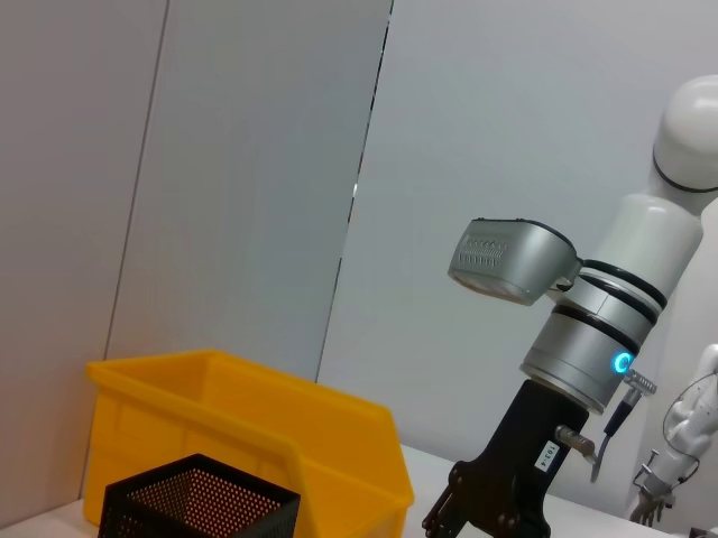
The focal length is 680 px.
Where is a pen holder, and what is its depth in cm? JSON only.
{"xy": [196, 499], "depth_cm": 39.2}
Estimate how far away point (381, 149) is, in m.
0.88
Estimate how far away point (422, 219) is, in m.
0.86
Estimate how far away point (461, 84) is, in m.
0.85
